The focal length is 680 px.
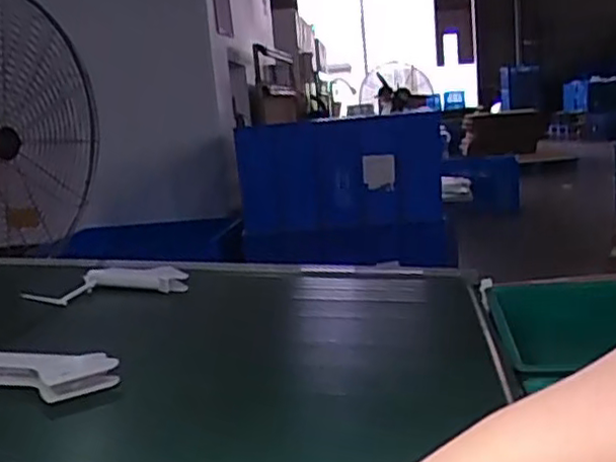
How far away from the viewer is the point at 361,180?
2212mm

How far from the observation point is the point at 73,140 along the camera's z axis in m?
1.54

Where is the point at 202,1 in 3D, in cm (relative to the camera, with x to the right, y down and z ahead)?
(-32.9, -71.1, 213.0)

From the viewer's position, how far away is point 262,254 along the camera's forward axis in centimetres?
227.7

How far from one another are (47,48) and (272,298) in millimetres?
762

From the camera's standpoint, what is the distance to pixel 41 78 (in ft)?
4.54

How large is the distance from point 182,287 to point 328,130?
113.8cm

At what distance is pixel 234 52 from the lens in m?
2.67

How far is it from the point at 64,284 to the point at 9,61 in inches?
20.00

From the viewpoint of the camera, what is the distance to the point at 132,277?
0.96 metres

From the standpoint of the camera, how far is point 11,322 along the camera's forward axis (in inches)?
45.11

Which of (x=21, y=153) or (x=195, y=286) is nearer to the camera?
(x=195, y=286)

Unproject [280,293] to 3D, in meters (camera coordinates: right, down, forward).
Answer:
(-0.041, 0.091, 0.999)

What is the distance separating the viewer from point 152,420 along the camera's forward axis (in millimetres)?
1008

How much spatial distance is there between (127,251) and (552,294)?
1987 mm

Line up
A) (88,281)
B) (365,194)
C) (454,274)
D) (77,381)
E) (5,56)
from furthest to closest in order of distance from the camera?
(365,194) > (5,56) > (454,274) > (88,281) > (77,381)

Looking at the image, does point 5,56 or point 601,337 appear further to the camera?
point 5,56

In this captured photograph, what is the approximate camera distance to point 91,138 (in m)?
1.61

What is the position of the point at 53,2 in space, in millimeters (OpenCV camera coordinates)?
(-858, -769, 2302)

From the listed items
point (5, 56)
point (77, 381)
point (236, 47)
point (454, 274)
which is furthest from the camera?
point (236, 47)

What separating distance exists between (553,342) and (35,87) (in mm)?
1086

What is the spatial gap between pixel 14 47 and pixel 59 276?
1.664 ft

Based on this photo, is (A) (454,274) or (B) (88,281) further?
(A) (454,274)
